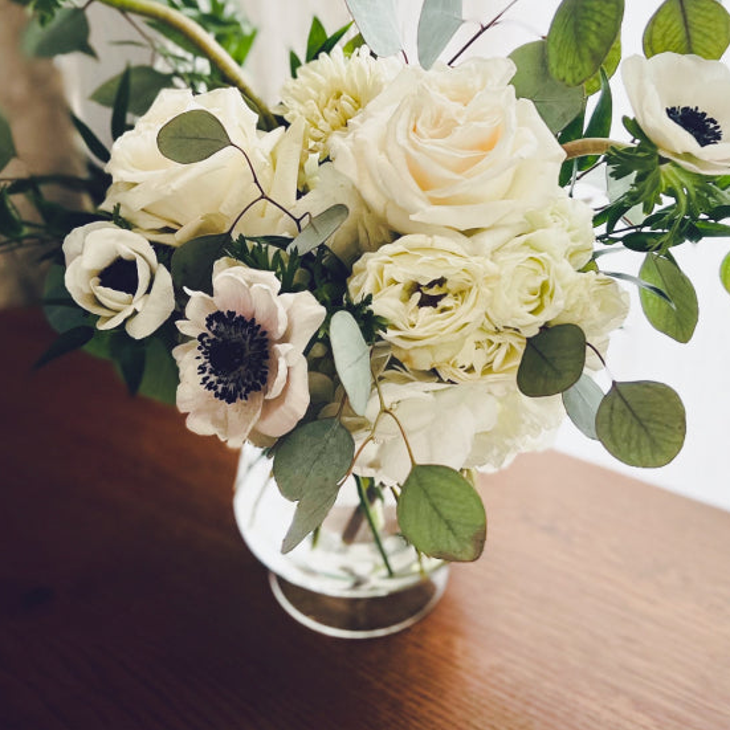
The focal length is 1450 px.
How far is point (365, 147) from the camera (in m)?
0.577
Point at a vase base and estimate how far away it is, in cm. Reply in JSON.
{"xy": [361, 607], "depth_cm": 77.8}
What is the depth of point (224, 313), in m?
0.574
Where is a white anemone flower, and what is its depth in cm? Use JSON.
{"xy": [245, 357], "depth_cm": 56.8}
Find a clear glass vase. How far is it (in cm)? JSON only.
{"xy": [337, 559], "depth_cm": 76.0}
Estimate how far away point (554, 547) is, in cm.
83.5
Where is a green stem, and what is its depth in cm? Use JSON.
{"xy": [191, 36], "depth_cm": 72.1}
